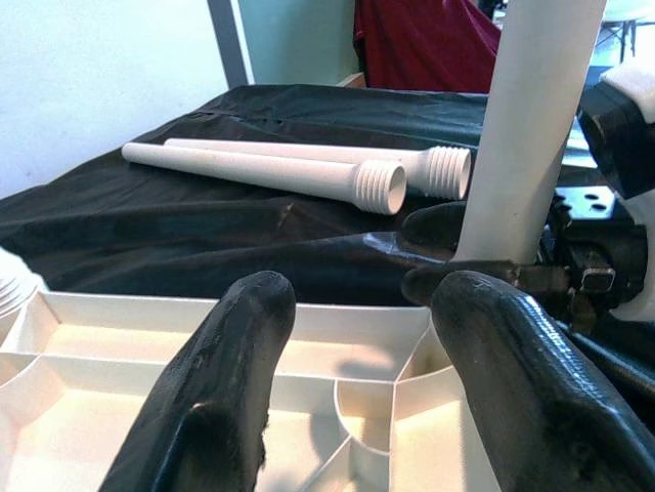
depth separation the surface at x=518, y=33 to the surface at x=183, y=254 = 8.4 inches
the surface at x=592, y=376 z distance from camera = 2.4 inches
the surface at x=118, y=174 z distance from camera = 21.3 inches
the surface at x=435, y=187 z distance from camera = 16.2 inches
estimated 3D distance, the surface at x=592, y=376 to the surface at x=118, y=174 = 23.1 inches
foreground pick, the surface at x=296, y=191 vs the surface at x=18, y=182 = the surface at x=296, y=191
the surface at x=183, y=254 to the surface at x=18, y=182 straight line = 13.1 inches
